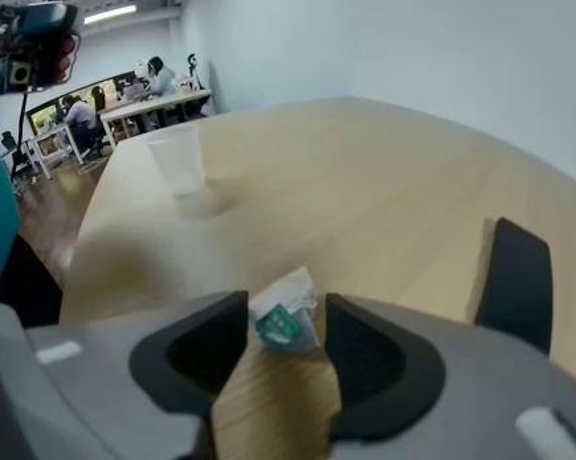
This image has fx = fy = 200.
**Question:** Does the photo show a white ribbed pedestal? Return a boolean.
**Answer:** false

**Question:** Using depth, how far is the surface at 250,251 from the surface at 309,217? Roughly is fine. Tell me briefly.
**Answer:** My estimate is 7 centimeters.

